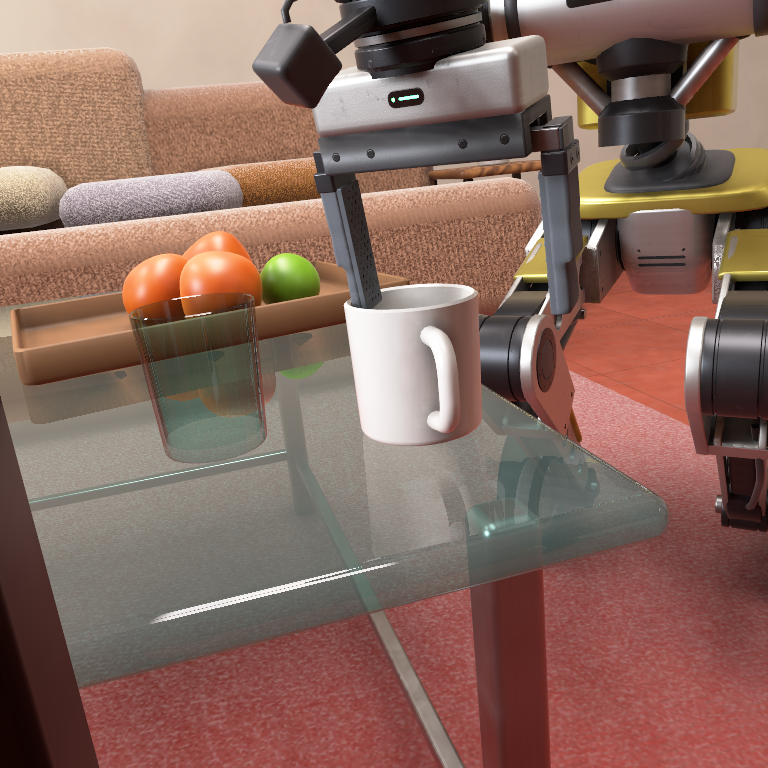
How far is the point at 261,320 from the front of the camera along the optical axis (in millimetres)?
730

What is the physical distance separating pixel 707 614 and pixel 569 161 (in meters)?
0.785

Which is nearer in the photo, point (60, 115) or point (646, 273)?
point (646, 273)

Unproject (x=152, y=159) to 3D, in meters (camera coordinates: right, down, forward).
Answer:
(-0.783, -0.759, 2.471)

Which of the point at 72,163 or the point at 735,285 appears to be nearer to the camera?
the point at 735,285

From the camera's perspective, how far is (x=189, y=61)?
3.119 meters

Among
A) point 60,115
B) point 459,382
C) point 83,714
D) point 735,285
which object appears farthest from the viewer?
point 60,115

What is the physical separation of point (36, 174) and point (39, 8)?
121.7cm

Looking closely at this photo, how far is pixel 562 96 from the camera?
3.627 metres

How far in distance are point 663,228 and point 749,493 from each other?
36.0 centimetres

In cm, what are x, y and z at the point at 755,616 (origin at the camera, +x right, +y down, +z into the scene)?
(46.8, 29.3, 92.1)

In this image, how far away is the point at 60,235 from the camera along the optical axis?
1.727 metres

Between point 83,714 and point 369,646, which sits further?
point 369,646

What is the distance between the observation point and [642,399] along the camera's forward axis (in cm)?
176.0

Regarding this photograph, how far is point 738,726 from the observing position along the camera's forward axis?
0.756m

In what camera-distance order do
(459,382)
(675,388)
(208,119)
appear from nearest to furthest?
1. (459,382)
2. (675,388)
3. (208,119)

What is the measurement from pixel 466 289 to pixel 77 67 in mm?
2326

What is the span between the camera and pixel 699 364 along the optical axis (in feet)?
2.242

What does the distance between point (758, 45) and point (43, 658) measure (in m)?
4.605

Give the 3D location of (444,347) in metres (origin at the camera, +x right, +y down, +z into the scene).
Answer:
(0.031, -0.019, 0.375)

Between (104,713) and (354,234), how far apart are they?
728mm

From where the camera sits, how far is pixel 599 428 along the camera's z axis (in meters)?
1.565

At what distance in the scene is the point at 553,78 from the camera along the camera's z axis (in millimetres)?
3590
